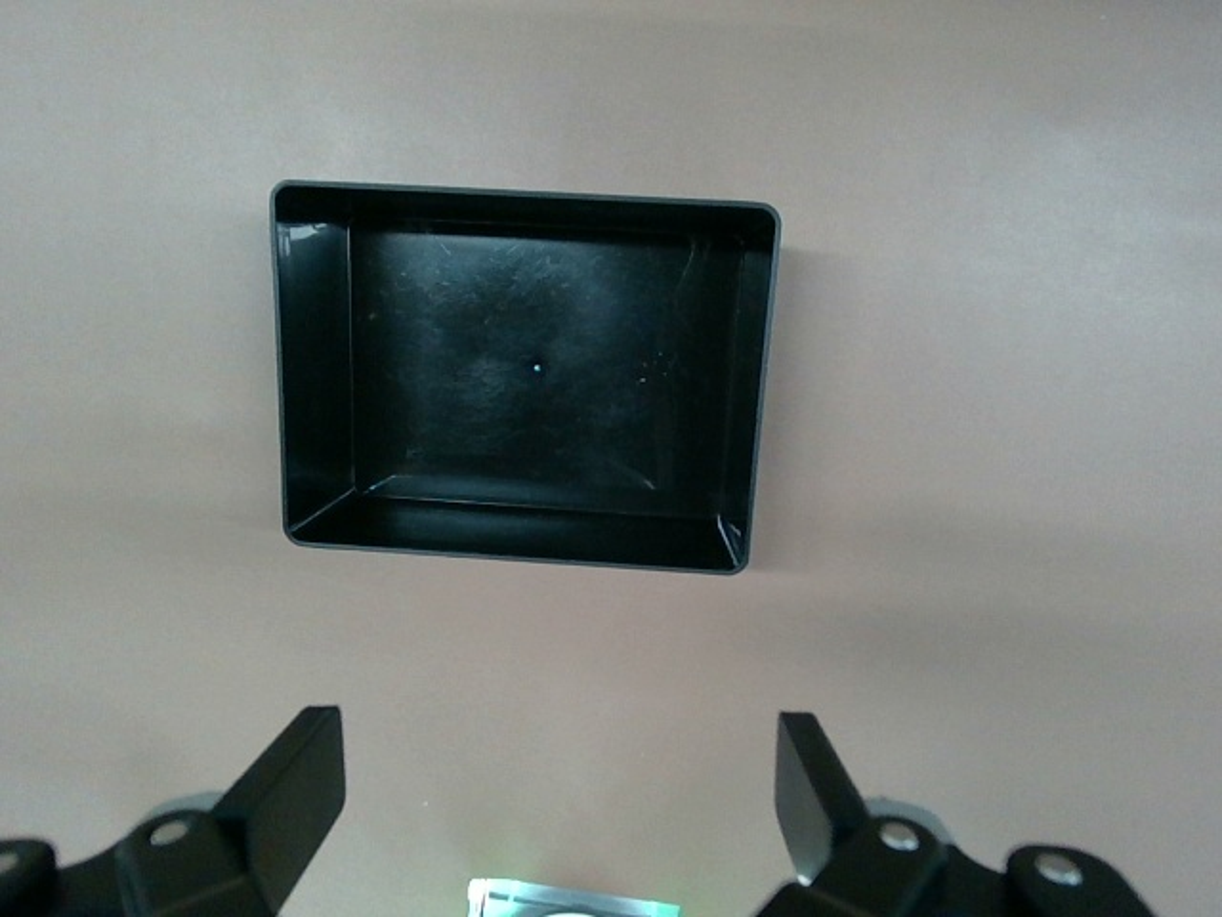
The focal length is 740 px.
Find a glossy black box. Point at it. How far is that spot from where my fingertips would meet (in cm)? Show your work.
Where the fingertips would meet: pixel (567, 730), depth ≈ 16.4 cm
Glossy black box: pixel (524, 373), depth ≈ 57.8 cm
Ahead = object depth - fingertip depth = 57.8 - 16.4 = 41.4 cm
Right of the fingertips ≈ -6.1 cm
Down from the fingertips ≈ -12.8 cm
Distance = sqrt(ahead^2 + right^2 + down^2) = sqrt(41.4^2 + (-6.1)^2 + (-12.8)^2) = 43.8 cm
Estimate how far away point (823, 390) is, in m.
0.57
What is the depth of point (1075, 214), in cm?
53.5
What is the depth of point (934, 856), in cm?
10.1
